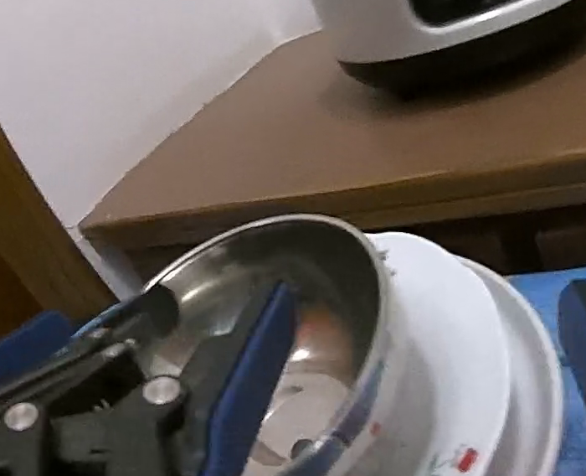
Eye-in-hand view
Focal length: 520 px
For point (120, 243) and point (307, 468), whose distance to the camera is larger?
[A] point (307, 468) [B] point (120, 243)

B

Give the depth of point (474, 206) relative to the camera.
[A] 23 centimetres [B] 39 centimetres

A

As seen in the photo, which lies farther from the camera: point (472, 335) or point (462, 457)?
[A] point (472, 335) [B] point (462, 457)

A

